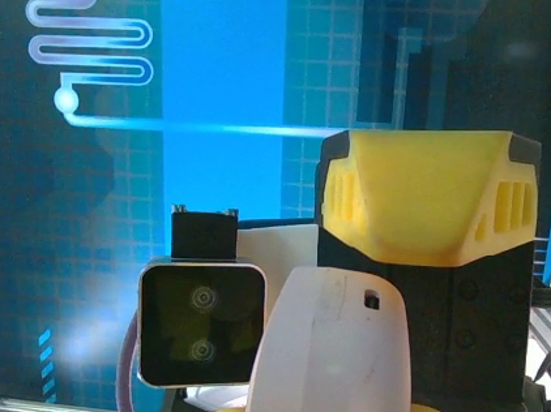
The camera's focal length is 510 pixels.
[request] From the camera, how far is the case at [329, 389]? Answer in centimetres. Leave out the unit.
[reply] 7.7
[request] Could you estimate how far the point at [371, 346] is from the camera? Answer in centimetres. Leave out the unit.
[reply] 8.3
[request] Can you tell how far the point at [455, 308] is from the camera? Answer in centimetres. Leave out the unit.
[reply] 15.7
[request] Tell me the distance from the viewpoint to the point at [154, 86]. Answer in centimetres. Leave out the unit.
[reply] 81.8
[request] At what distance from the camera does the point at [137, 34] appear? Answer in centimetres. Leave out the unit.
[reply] 81.1
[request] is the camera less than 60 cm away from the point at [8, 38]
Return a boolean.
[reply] False
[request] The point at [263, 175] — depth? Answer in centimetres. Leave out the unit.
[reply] 80.5
